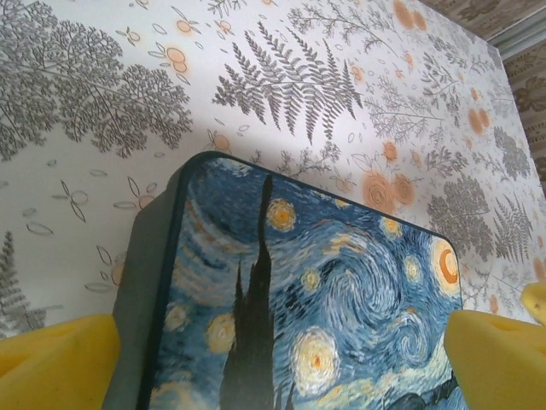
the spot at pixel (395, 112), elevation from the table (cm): 0.0
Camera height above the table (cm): 17.4
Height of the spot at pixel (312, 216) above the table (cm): 7.5
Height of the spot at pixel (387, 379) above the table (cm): 7.5
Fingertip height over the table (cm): 9.4
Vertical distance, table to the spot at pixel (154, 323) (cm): 7.5
